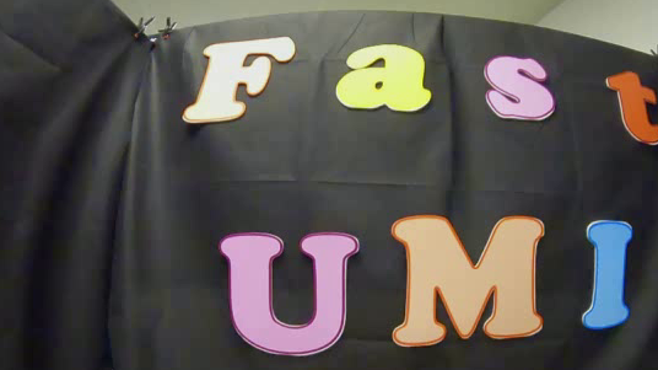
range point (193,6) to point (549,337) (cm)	168
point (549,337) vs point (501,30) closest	point (549,337)
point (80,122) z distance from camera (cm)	78
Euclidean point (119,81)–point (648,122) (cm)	146
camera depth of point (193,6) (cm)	134
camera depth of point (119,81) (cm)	94
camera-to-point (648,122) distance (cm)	85
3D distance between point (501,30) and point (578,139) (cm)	44
